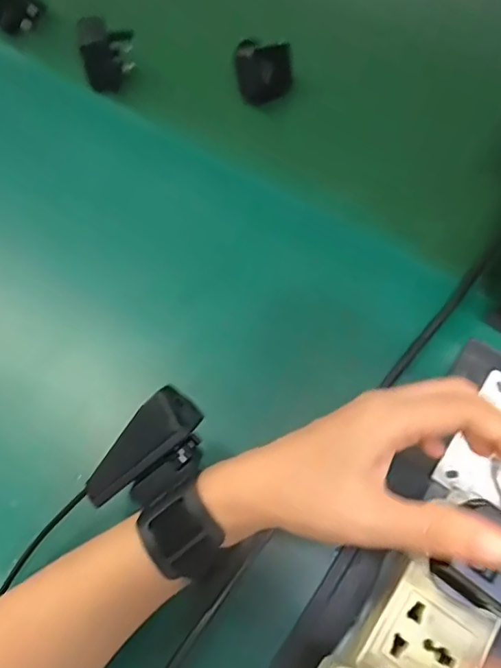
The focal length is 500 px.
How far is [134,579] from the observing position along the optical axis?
255mm

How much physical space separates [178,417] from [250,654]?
14.7cm

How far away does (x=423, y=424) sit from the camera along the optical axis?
0.713 ft

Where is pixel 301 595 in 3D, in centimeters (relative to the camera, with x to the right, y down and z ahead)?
(3.0, 15.4, 29.3)

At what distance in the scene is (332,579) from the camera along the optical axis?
0.295m

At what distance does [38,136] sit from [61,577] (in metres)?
0.629

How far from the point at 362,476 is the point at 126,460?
12.3 centimetres

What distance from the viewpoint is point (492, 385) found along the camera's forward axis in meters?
0.337

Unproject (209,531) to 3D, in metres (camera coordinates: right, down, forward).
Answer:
(-0.019, 0.091, 0.229)

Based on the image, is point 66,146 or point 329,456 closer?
point 329,456

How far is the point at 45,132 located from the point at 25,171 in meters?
0.074

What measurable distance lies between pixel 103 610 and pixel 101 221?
2.315ft

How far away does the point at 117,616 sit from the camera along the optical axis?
0.844ft

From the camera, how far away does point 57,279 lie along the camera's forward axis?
98.7cm

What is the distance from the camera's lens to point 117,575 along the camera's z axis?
25.1cm

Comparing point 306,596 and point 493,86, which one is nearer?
point 306,596

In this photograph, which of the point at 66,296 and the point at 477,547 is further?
the point at 66,296

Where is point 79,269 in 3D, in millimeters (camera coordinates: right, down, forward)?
(-313, -119, 913)

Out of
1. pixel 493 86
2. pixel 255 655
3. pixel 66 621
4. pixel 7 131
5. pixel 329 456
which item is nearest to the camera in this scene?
pixel 329 456

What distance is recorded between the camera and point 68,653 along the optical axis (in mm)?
250

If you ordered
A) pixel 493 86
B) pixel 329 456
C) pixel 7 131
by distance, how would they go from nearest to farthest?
1. pixel 329 456
2. pixel 493 86
3. pixel 7 131

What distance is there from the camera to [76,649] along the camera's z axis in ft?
0.826

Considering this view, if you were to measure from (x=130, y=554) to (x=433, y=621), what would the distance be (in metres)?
0.160
